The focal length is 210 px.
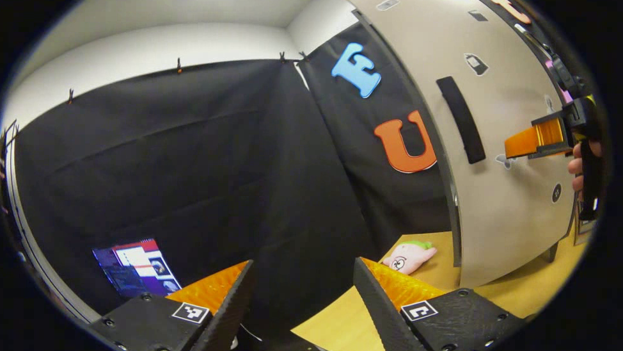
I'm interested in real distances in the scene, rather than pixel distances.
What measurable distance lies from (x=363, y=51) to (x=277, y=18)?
1.35m

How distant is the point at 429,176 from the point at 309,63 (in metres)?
1.01

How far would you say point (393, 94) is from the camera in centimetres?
82.7

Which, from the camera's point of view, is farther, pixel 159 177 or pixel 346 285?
pixel 346 285

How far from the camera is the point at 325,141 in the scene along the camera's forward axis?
42.40 inches

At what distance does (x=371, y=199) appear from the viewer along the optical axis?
3.472 feet

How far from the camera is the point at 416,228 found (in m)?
0.91

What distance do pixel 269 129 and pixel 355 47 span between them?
0.69 m

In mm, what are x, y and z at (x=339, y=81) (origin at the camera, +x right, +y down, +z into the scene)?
(158, -589, 1009)

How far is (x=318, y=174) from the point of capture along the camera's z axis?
1032 millimetres

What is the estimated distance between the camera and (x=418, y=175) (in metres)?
0.83

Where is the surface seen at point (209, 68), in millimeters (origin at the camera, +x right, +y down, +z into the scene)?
(-524, -620, 822)

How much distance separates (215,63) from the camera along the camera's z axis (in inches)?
33.23

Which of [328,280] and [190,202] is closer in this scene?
[190,202]

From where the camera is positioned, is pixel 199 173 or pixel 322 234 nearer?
pixel 199 173

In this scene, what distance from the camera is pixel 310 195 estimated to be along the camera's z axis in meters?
1.00

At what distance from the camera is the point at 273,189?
0.93m

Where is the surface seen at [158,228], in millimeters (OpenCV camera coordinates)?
(-623, 248, 636)

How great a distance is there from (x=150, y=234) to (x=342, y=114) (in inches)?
44.72

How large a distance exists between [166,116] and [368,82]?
38.22 inches

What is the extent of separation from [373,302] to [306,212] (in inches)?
35.09
